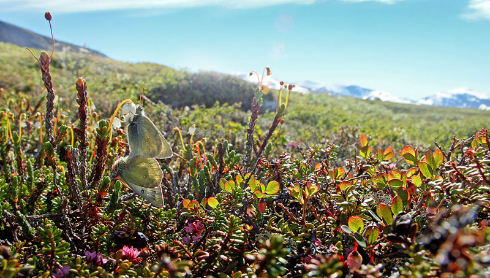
**Question:** size check: the heather sprig at (x=82, y=129) or the butterfly at (x=146, y=137), which wins?
[a] the butterfly
[b] the heather sprig
**Answer:** b

